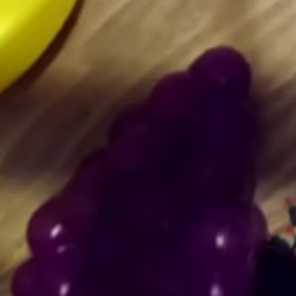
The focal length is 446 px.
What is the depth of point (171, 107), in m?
0.115
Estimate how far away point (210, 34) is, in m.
0.139
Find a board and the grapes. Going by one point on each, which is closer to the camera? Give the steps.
Board: at (171, 11), depth ≈ 14.0 cm
Grapes: at (160, 207), depth ≈ 11.3 cm
Depths: 11.3 < 14.0
Closer: grapes
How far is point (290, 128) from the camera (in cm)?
13.7
